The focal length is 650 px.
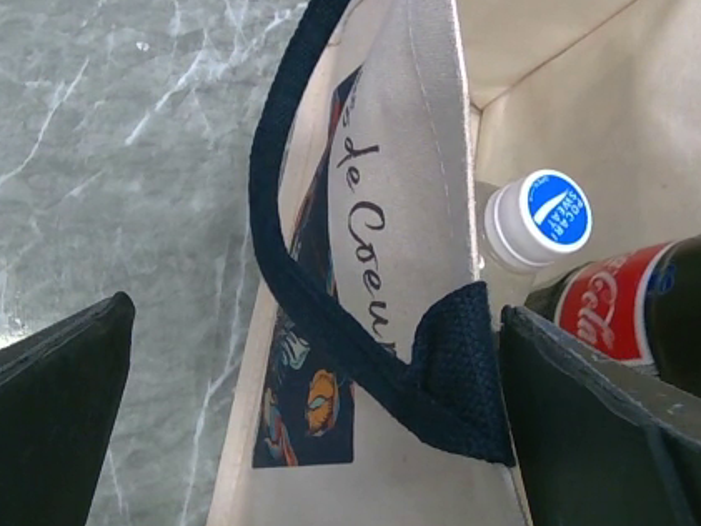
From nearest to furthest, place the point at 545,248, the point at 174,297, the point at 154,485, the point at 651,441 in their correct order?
1. the point at 651,441
2. the point at 545,248
3. the point at 154,485
4. the point at 174,297

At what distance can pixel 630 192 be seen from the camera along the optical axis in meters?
0.322

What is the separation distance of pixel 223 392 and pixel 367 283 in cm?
21.1

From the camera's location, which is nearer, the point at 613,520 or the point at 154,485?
the point at 613,520

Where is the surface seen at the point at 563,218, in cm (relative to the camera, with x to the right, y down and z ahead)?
(7.0, -1.5, 21.4)

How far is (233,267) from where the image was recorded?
382 mm

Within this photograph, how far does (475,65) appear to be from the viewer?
16.92 inches

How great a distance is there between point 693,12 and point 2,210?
361mm

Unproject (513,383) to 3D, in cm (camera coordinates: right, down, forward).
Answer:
(3.4, 2.5, 13.7)

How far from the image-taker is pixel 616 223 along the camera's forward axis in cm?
32.6

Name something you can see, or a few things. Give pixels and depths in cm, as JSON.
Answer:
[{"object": "navy handle", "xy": [450, 368], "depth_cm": 13.7}]

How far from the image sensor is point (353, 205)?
0.181 m

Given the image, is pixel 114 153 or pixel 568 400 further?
pixel 114 153

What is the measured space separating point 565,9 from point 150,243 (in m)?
0.273

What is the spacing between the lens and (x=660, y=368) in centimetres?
21.4

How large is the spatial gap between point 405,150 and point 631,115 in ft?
0.708

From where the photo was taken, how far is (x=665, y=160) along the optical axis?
30.6 centimetres

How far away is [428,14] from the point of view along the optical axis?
0.523 ft
